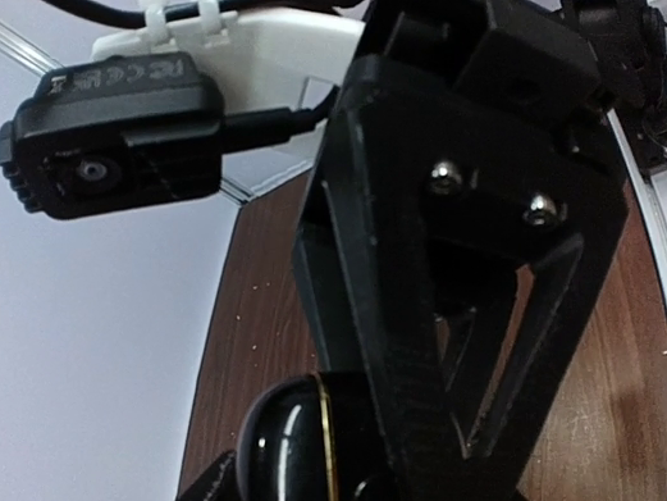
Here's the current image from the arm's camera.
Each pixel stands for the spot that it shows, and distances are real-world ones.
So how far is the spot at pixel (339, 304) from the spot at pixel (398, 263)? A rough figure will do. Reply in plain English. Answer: The spot at pixel (339, 304) and the spot at pixel (398, 263) sit about 36 mm from each other.
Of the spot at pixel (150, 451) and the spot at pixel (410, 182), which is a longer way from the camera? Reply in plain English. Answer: Out of the spot at pixel (150, 451) and the spot at pixel (410, 182), the one further from the camera is the spot at pixel (150, 451).
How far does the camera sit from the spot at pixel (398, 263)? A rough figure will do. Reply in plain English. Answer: Measured from the camera, the spot at pixel (398, 263) is 69 mm away.
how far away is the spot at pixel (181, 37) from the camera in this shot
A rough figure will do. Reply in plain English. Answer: Seen from the camera, the spot at pixel (181, 37) lies at a depth of 89 mm.
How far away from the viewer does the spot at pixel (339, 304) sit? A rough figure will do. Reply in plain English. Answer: The depth of the spot at pixel (339, 304) is 102 mm.
